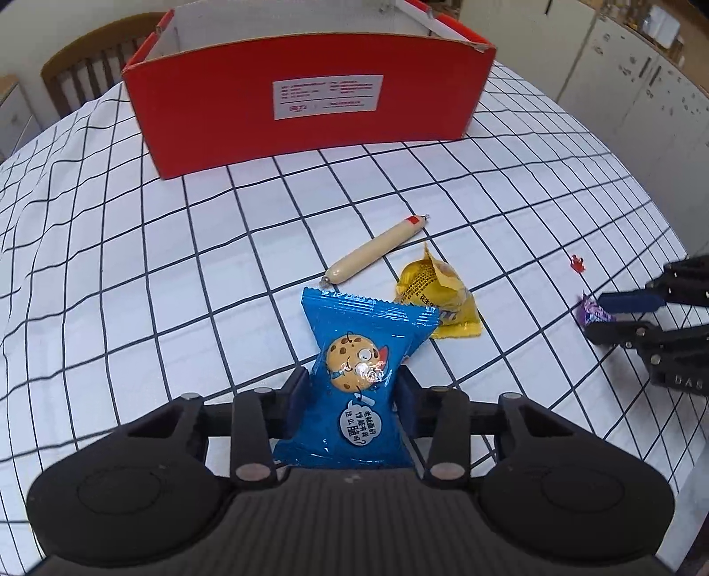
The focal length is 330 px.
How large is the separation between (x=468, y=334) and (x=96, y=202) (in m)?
0.314

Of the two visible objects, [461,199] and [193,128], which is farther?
[461,199]

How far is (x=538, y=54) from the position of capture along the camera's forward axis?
1.409 m

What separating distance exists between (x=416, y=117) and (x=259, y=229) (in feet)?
0.543

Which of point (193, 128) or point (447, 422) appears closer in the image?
point (447, 422)

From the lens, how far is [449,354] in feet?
0.618

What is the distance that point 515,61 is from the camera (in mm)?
1592

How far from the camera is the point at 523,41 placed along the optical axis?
4.720 ft

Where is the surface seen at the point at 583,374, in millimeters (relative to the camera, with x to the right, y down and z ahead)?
(165, 56, 187)

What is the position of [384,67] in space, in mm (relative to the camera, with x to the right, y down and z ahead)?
(25, -165, 198)

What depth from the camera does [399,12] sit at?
0.979 ft

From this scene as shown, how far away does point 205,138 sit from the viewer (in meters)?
0.214

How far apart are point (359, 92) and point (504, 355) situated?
0.212 meters

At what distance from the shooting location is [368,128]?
25.4 cm

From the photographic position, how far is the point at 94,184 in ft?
0.755

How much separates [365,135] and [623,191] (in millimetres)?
345

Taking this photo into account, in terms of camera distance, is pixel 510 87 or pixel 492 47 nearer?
pixel 492 47

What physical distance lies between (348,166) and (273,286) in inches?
4.83

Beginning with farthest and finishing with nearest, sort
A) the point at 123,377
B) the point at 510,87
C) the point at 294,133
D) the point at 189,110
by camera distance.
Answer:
the point at 510,87
the point at 294,133
the point at 189,110
the point at 123,377

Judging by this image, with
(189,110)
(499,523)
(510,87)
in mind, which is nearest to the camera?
(499,523)

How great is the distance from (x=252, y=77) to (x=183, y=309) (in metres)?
0.158

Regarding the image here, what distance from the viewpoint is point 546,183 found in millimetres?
278

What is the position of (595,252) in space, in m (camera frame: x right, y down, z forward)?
(0.226, -0.040, 0.243)
